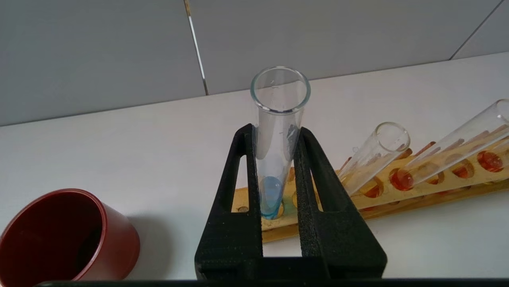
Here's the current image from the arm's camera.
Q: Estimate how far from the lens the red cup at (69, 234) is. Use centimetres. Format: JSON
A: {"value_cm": 25.2}
